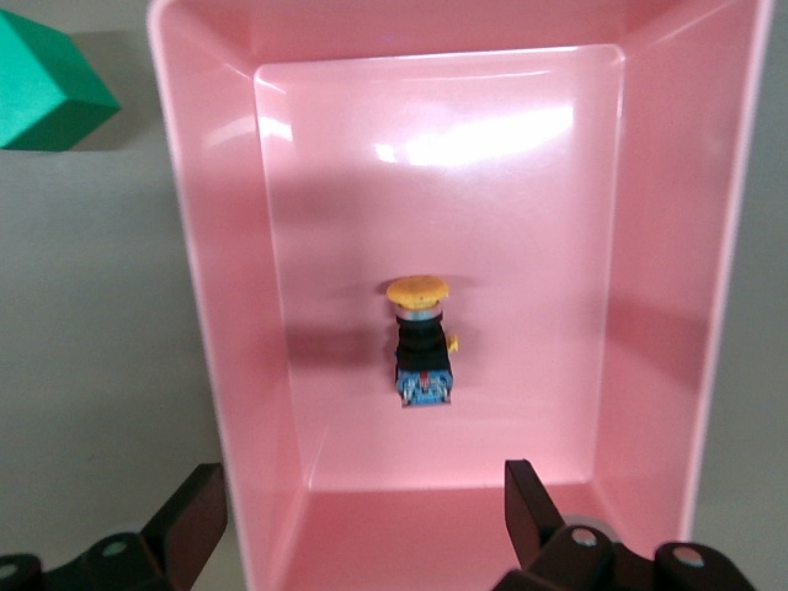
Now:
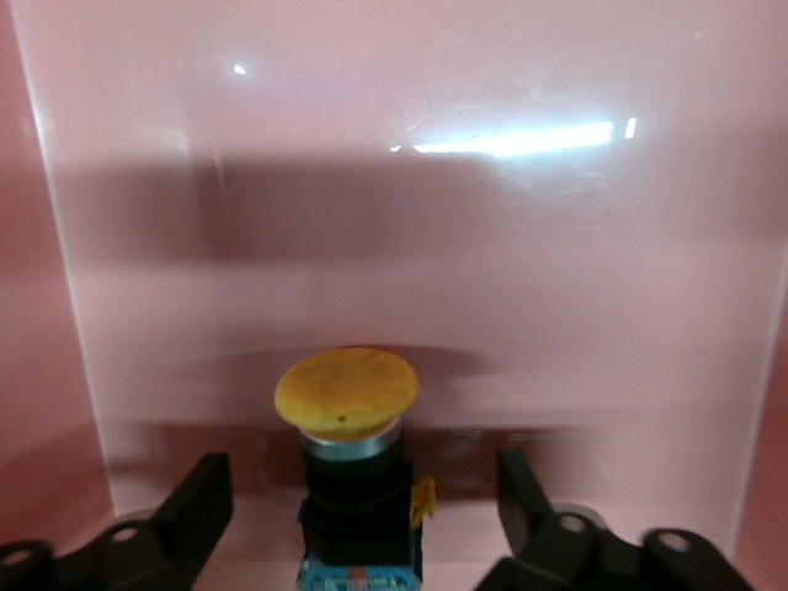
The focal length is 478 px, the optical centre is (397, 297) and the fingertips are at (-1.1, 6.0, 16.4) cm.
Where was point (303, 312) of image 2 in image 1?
[393, 258]
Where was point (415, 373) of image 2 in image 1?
[447, 285]
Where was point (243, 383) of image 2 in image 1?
[360, 299]
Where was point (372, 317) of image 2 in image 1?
[425, 260]
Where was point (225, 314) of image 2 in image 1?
[353, 260]
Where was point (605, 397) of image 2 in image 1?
[532, 295]
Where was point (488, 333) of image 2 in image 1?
[479, 266]
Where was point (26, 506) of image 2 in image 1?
[263, 356]
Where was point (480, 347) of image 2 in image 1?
[475, 273]
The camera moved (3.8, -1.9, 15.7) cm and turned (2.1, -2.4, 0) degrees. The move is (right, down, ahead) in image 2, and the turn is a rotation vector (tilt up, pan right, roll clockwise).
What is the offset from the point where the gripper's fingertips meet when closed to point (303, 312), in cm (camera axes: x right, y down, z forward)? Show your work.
In image 1: (393, 258)
Lens distortion: small
With the camera's turn undone = (393, 258) rotated by (-2.1, 2.4, 0) degrees = (413, 276)
Parallax in x = 413 − 303 = 110 px
Pixels from centre = 413 − 397 = 16 px
Depth = (focal length × move right − pixels from centre × move ahead) ÷ parallax = (478 × 3.8 − 16 × 15.7) ÷ 110 = (1816.4 − 251.2) ÷ 110 = 1565.2 ÷ 110 = 14.2 cm
Right of the camera = (x − centre x) × depth ÷ focal length = (303 − 397) × 14.2 ÷ 478 = -2.8 cm
Down from the camera = (y − centre y) × depth ÷ focal length = (312 − 297) × 14.2 ÷ 478 = 0.4 cm
From the fingertips = (right, down, depth) − fingertips = (-2.8, 0.4, 14.2) − (-1.1, 6.0, 16.4) = (-1.7, -5.6, -2.2) cm
Between the fingers? no
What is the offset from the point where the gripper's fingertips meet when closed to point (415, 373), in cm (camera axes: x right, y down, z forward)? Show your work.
In image 1: (447, 285)
Lens distortion: small
With the camera's turn undone = (447, 285) rotated by (-2.1, 2.4, 0) degrees = (467, 303)
Parallax in y = 303 − 373 = -70 px
Pixels from centre = 303 − 297 = 6 px
Depth = (focal length × move down − pixels from centre × move ahead) ÷ parallax = (478 × (-1.9) − 6 × 15.7) ÷ (-70) = (-908.2 − 94.2) ÷ (-70) = -1002.4 ÷ (-70) = 14.3 cm
Right of the camera = (x − centre x) × depth ÷ focal length = (415 − 397) × 14.3 ÷ 478 = 0.5 cm
Down from the camera = (y − centre y) × depth ÷ focal length = (373 − 297) × 14.3 ÷ 478 = 2.3 cm
From the fingertips = (right, down, depth) − fingertips = (0.5, 2.3, 14.3) − (-1.1, 6.0, 16.4) = (1.6, -3.7, -2.1) cm
Between the fingers? no
